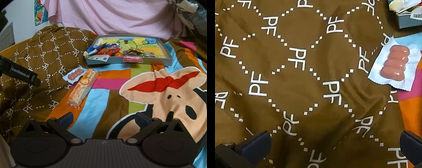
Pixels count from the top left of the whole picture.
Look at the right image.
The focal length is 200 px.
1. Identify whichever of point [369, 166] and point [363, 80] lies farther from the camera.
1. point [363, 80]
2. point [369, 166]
1
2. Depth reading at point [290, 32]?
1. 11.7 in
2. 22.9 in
1
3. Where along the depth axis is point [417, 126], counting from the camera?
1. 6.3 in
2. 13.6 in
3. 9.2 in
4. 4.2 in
3
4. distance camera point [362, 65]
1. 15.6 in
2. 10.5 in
2
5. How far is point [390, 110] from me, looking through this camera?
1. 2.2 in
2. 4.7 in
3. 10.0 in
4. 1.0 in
3
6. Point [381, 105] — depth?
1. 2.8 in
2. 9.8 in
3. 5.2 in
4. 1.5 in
2
